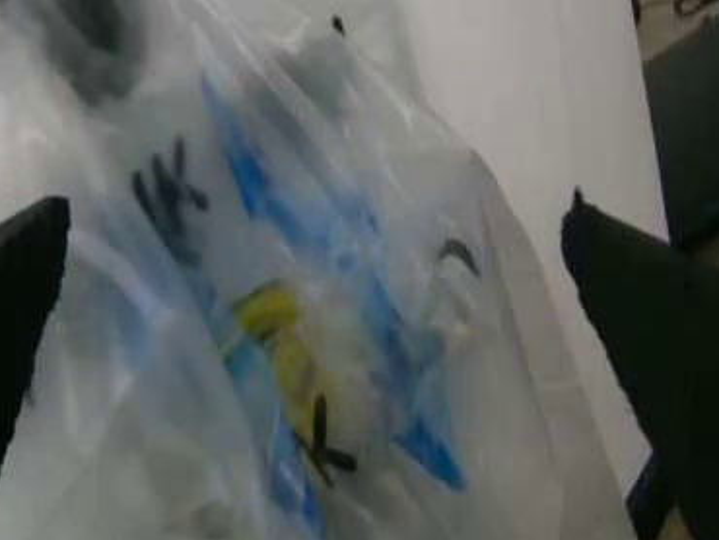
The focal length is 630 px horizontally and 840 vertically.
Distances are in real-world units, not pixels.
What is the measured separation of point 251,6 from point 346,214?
9.6 centimetres

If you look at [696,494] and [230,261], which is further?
[230,261]

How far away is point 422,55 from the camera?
427 mm

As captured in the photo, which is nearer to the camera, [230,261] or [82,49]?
[82,49]

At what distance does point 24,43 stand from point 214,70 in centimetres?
9.0

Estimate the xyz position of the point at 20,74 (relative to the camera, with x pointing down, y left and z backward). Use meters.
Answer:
(-0.057, 0.132, -0.226)

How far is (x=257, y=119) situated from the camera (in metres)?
0.309

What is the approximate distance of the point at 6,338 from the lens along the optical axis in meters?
0.094

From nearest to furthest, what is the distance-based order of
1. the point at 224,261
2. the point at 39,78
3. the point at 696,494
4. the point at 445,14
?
the point at 696,494, the point at 39,78, the point at 224,261, the point at 445,14

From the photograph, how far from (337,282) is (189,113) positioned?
10.5 cm

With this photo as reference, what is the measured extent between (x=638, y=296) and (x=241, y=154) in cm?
22.6

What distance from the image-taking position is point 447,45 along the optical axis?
0.442 meters

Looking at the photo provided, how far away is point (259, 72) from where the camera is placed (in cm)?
30.9

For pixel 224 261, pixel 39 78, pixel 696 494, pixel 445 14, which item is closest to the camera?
pixel 696 494

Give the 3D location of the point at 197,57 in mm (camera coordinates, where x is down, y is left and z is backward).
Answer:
(-75, 76, -284)

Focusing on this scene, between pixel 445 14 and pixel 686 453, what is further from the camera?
pixel 445 14

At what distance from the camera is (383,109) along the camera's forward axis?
1.157ft

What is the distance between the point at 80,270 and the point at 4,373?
163 mm

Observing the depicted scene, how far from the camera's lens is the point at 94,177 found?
24.7 cm

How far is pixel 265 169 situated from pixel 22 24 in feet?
0.417

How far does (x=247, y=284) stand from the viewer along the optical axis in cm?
30.9

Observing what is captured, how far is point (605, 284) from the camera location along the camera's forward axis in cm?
11.4

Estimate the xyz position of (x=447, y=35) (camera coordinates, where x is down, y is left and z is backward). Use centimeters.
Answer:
(-12.1, -6.0, -44.1)
